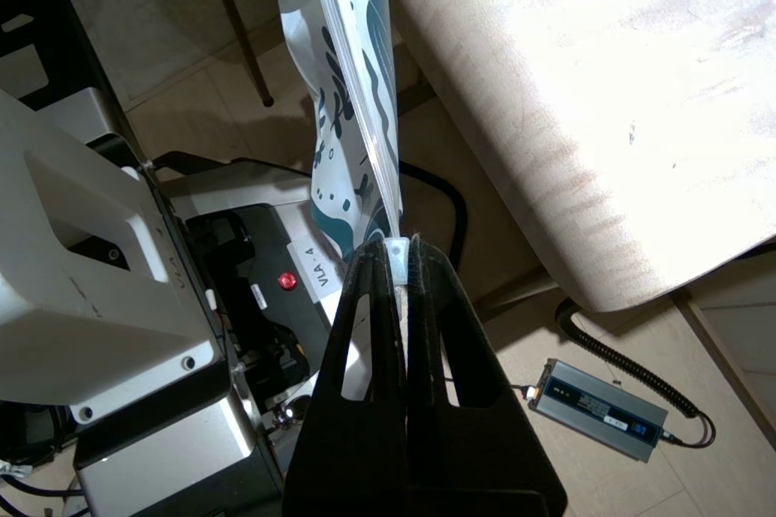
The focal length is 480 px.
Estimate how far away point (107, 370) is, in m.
0.348
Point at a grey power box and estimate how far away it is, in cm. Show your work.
Location: (599, 410)
Edges: (539, 381), (658, 438)
Size in pixels = √((658 − 539)² + (438 − 381)²) = 132 px
Real size ≈ 23.0 cm
Distance = focal length × real size ÷ size in pixels = 480 × 23.0 ÷ 132 = 83.6 cm
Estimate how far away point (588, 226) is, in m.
0.231
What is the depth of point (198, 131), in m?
1.100
